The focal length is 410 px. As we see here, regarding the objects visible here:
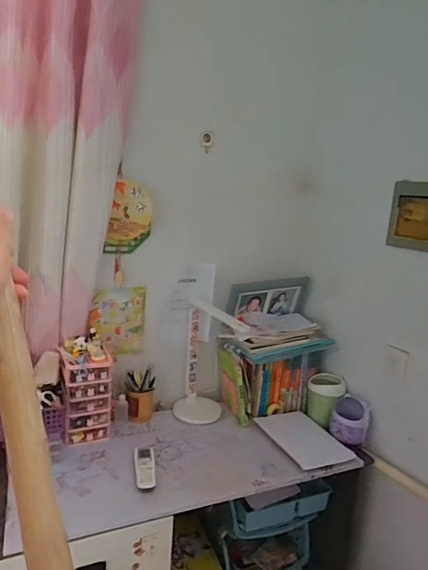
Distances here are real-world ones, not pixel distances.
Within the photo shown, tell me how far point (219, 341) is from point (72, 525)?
2.492 feet

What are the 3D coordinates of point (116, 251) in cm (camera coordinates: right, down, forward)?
(-30.9, -10.8, 131.6)

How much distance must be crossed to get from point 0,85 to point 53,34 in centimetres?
19.2

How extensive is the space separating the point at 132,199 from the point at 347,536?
1382mm

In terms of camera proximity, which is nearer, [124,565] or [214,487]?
[124,565]

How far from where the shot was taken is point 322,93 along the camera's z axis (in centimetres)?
148.7

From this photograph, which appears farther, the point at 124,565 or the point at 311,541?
the point at 311,541

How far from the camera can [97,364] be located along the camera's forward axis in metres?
1.22

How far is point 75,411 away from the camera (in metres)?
1.22

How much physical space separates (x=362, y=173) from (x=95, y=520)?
129.5cm

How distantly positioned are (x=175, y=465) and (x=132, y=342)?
16.72 inches

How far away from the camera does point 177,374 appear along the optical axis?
1486mm

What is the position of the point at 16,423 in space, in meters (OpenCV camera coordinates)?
(-0.153, 0.107, 0.319)

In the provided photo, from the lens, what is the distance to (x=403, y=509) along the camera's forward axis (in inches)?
49.80

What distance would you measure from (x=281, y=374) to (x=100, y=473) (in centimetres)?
70.1

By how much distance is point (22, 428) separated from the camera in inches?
12.54

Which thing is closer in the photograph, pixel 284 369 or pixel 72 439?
pixel 72 439

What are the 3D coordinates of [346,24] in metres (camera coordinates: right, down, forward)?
(0.463, -0.911, 1.443)

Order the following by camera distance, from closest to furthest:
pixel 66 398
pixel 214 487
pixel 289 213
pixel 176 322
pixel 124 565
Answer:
1. pixel 124 565
2. pixel 214 487
3. pixel 66 398
4. pixel 176 322
5. pixel 289 213

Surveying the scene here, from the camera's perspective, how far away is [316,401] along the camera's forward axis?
4.916 feet

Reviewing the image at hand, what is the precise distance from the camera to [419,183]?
3.832 ft

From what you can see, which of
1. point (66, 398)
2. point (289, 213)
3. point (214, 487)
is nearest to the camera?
point (214, 487)

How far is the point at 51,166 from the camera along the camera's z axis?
3.704 ft
